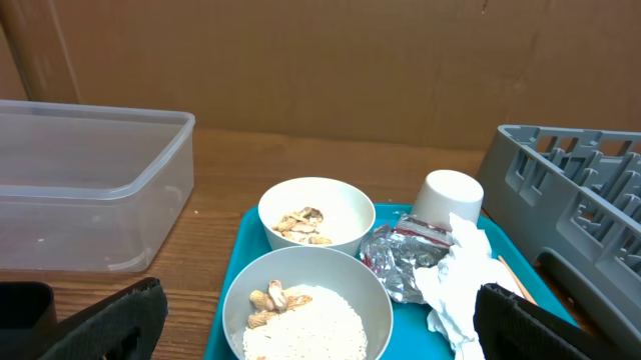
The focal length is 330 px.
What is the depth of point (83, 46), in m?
0.541
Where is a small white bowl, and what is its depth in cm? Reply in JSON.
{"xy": [346, 206], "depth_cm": 37.9}
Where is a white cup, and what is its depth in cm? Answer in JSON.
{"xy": [451, 194], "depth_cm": 31.2}
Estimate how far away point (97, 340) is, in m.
0.068
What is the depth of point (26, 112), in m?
0.381
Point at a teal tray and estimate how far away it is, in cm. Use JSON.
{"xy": [415, 343], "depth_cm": 26.1}
